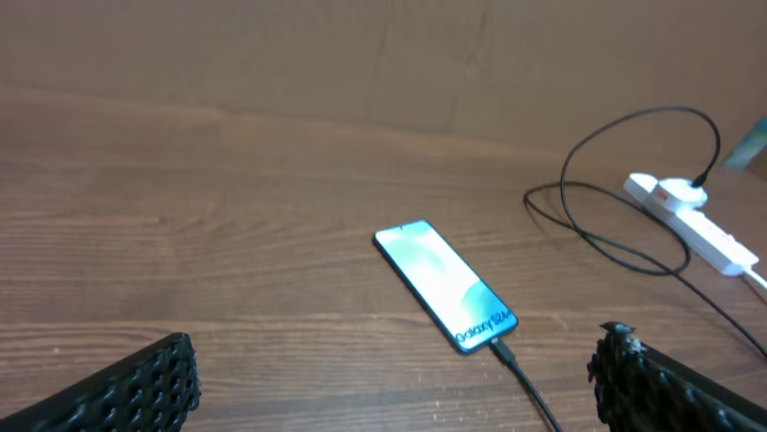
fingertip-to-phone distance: 11.6 inches
